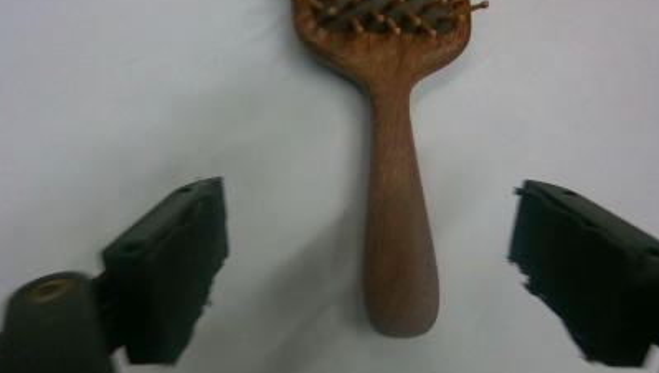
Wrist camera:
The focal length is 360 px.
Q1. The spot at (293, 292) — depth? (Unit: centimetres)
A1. Depth: 14.8cm.

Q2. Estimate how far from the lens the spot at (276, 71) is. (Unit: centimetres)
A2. Maybe 16.3cm.

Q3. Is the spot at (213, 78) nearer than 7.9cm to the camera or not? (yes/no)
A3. no

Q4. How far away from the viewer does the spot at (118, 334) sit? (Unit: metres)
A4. 0.064m, roughly.

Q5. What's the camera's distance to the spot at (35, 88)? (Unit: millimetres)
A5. 151mm.

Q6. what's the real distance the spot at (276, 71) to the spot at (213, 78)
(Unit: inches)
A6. Somewhere around 1.1in.

